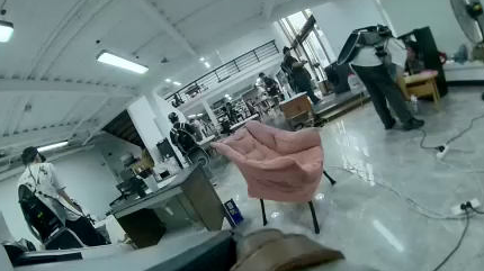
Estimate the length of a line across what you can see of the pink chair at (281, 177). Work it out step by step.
True span ≈ 67.3 cm
Endpoints: (252, 196), (323, 150)
Apparent span = sqrt((323 - 252)^2 + (196 - 150)^2) = 85 px
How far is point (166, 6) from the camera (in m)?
1.87
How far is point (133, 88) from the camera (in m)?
3.87
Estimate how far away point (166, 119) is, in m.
4.19
